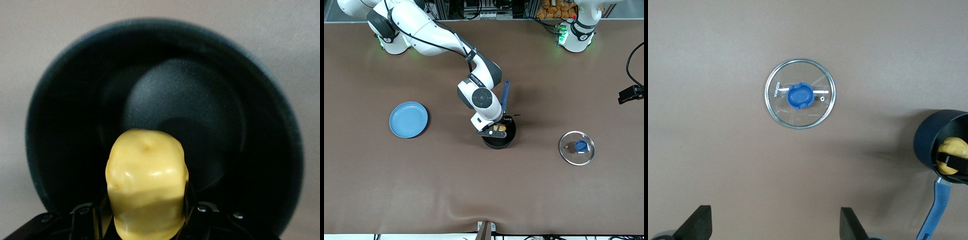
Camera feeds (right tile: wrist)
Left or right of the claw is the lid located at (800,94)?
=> right
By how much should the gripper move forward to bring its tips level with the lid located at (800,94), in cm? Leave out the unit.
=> 34.5
